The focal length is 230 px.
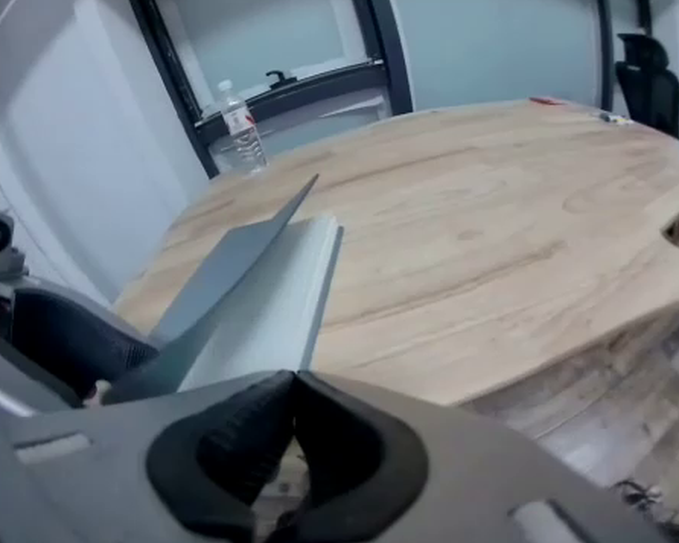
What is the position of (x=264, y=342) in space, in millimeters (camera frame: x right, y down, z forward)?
(-48, 48, 143)

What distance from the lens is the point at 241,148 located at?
1.569ft

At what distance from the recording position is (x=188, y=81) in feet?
2.184

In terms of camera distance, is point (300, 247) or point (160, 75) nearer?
point (300, 247)

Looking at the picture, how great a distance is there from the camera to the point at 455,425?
2.39 inches

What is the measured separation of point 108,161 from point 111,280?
2.422 feet

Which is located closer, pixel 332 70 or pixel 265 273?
pixel 265 273

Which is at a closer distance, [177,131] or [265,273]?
[265,273]

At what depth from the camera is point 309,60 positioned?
75.7 cm

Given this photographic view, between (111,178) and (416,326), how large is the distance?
113.0 centimetres

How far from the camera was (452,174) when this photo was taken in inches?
10.93

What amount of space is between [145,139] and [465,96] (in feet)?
4.607

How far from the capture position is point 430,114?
1.923ft

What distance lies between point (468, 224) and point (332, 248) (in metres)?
0.127

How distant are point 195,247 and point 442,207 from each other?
32.4 centimetres

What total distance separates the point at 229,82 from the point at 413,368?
62.3 cm

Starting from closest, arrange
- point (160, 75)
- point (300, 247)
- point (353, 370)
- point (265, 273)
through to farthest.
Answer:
point (353, 370) < point (265, 273) < point (300, 247) < point (160, 75)

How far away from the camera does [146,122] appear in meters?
0.514

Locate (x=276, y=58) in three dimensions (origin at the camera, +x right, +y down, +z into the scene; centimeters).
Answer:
(-22.8, -90.8, 72.5)

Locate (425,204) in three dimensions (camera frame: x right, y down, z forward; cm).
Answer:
(9.3, -7.0, 23.9)

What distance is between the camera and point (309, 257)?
0.657 ft

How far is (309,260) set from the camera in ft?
0.648

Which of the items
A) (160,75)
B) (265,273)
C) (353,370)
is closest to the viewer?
(353,370)
